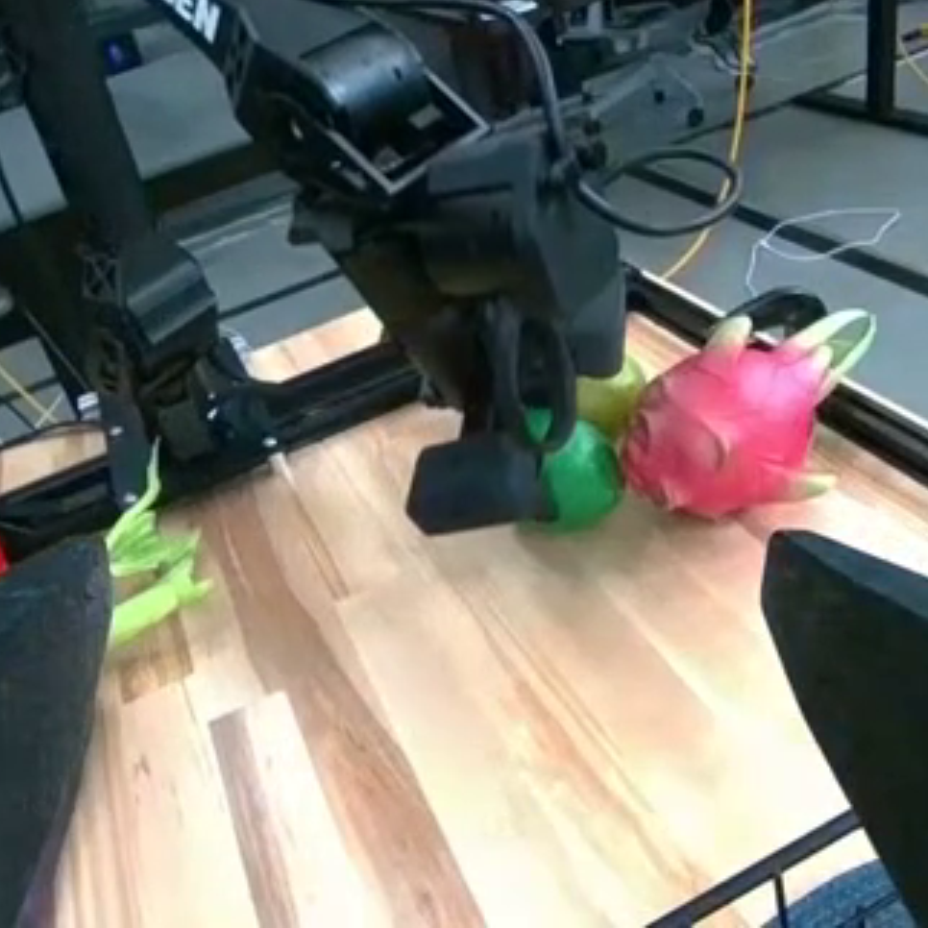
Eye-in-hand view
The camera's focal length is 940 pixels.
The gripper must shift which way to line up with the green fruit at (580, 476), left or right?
Right, that's it.
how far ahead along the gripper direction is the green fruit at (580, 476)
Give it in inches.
Roughly 15.1 in.
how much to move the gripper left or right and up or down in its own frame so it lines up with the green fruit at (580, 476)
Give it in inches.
Move 4.4 in to the right and 6.5 in down.
